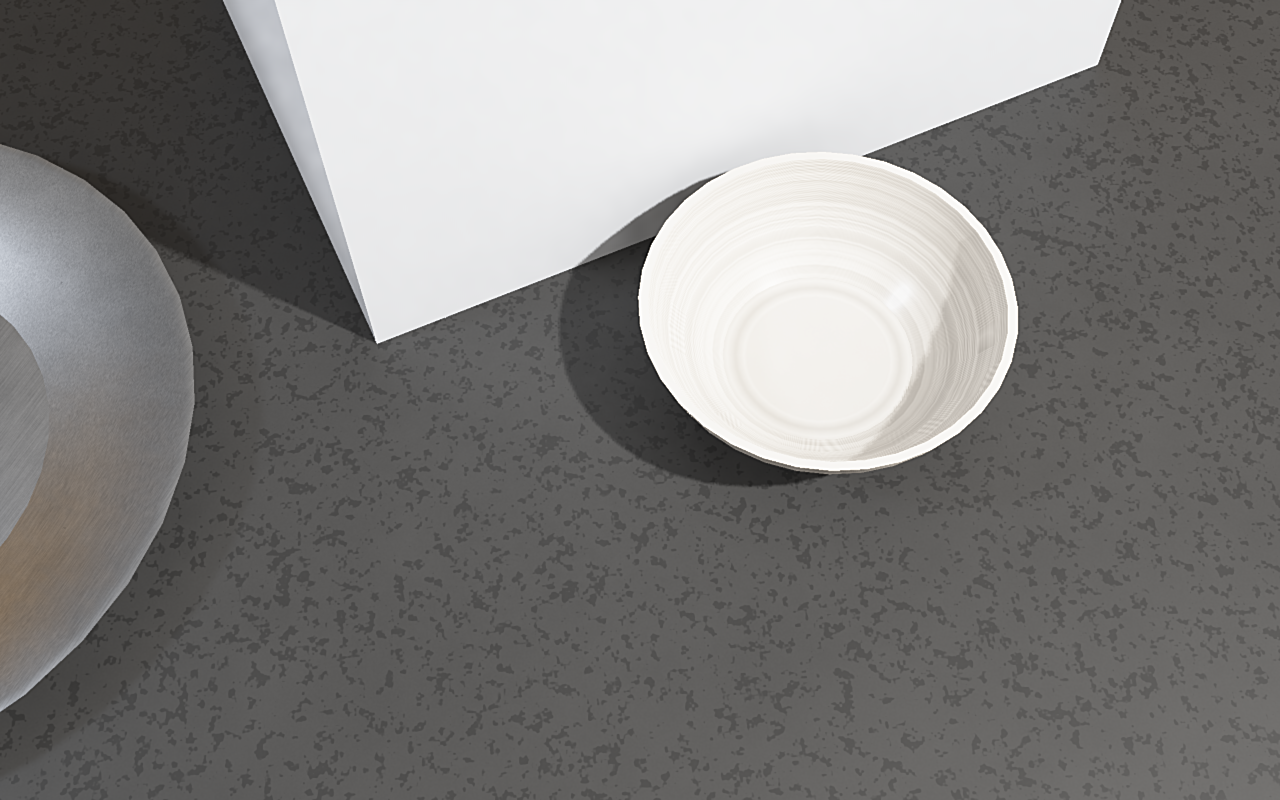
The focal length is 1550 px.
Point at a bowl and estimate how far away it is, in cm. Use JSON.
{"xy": [828, 312], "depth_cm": 54.8}
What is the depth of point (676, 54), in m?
0.489
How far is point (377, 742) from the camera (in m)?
0.477
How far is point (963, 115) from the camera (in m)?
0.595
